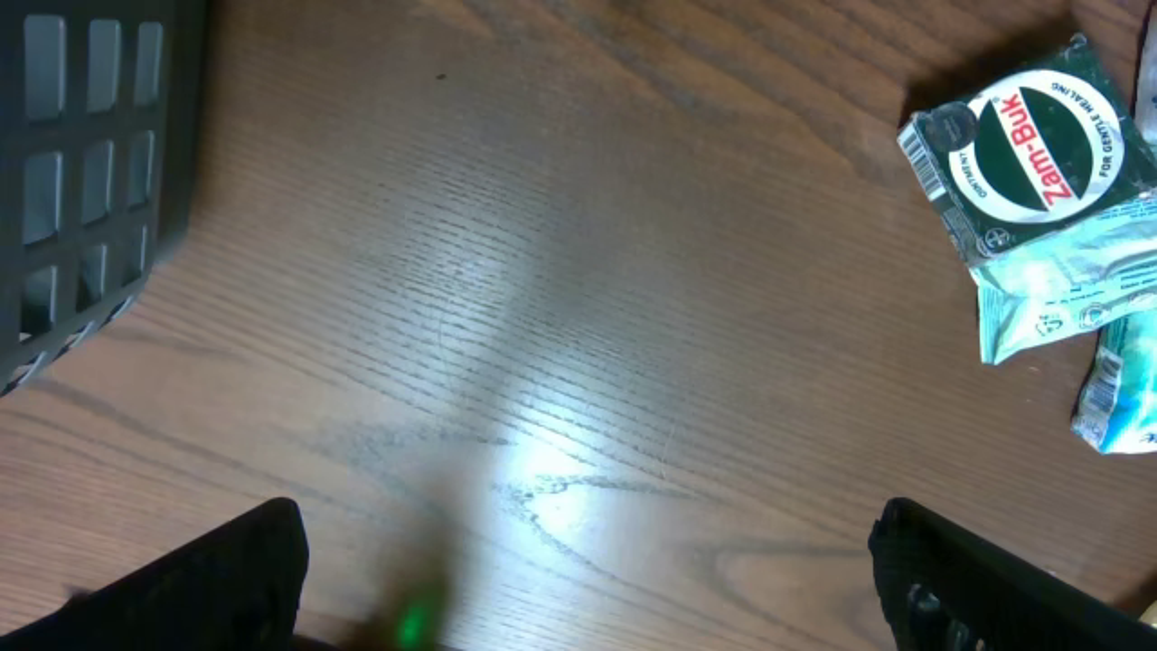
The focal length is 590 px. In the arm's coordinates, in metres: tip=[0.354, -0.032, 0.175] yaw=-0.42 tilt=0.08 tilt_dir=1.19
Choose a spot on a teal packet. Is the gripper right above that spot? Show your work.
Teal packet: pixel (1114, 422)
Where the gripper would land: (582, 253)
Gap right in the image ≈ 0.244 m
Gap up in the image ≈ -0.067 m
Image right, in the arm's axes = (cos(yaw), sin(yaw)) = (cos(-0.42), sin(-0.42)) = (0.913, -0.408)
Image up, in the arm's axes = (-sin(yaw), cos(yaw)) = (0.408, 0.913)
Move = gap right · image right + gap up · image up = 0.244 · (0.913, -0.408) + (-0.067) · (0.408, 0.913) = (0.195, -0.161) m
Goal = tip + move = (0.354, -0.032) + (0.195, -0.161) = (0.549, -0.193) m
Distance to move = √(0.195² + (-0.161)²) = 0.253 m
Lined up (within 0.02 m)? 0.253 ≥ 0.02, so no
